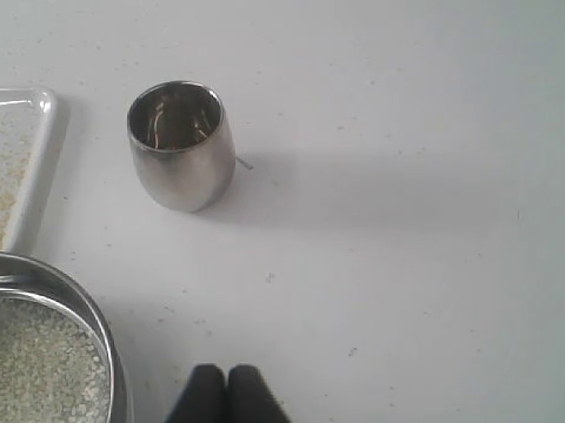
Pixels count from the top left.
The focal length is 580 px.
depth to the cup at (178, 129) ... 44.1 centimeters
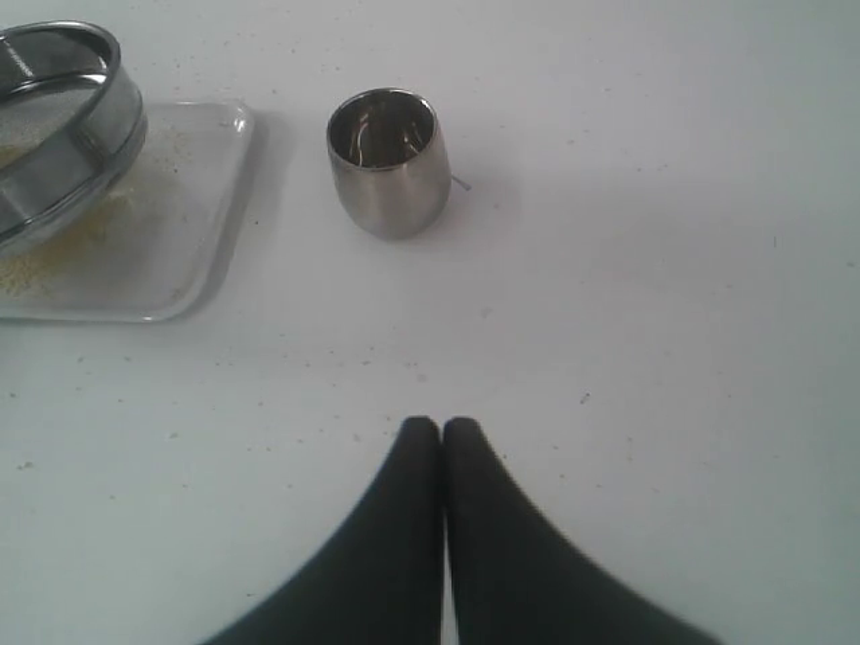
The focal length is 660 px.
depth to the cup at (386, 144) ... 44.0 centimeters
